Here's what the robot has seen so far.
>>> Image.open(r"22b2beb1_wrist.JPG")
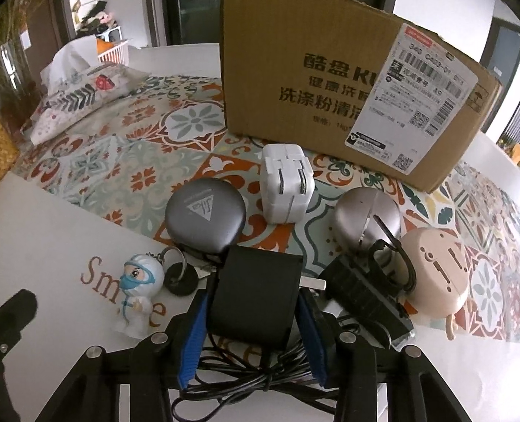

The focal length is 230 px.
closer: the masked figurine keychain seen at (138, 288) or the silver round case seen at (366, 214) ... the masked figurine keychain
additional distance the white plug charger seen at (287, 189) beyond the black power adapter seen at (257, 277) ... 2.4cm
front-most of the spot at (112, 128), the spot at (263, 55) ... the spot at (263, 55)
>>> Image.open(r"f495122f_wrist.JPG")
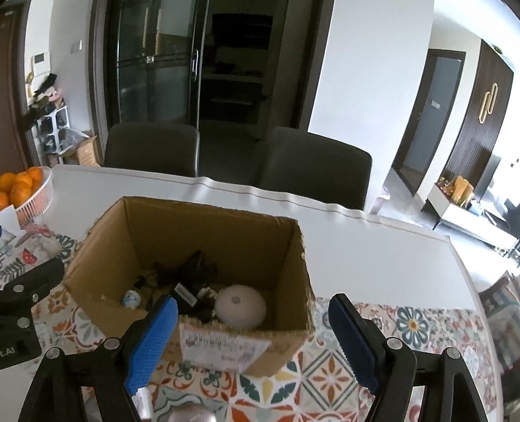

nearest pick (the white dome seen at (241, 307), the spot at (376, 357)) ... the spot at (376, 357)
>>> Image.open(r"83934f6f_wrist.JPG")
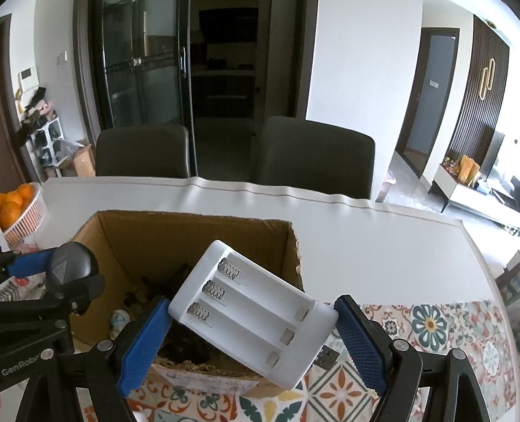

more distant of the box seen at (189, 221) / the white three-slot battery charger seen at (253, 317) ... the box
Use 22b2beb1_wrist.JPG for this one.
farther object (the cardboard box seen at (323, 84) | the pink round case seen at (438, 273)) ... the cardboard box
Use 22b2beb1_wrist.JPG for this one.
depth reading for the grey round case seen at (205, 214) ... 13.8cm
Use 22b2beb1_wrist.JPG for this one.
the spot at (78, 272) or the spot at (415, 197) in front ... the spot at (78, 272)
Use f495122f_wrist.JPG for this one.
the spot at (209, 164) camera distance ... 219.3cm
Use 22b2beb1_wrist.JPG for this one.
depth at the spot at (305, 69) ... 15.3cm
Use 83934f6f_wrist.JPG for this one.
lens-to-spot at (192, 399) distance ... 19.7cm
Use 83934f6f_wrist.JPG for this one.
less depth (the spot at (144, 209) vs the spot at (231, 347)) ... the spot at (231, 347)
